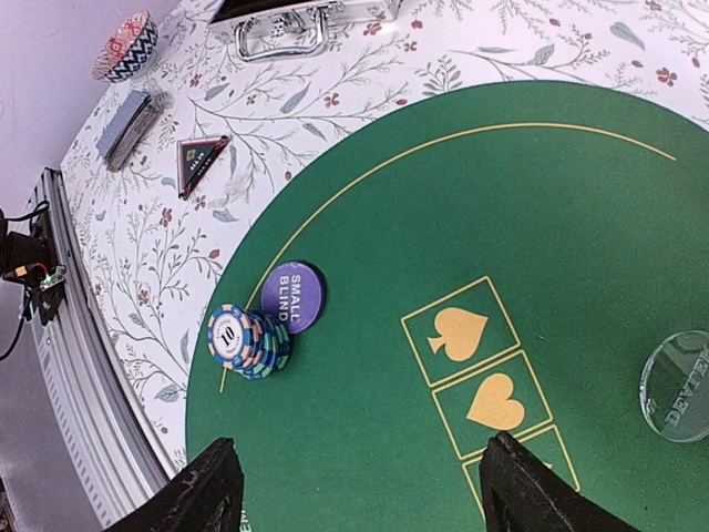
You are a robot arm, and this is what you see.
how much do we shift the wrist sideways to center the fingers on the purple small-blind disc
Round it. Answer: Left by 4 cm
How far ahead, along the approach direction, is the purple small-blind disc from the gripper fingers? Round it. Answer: 15 cm
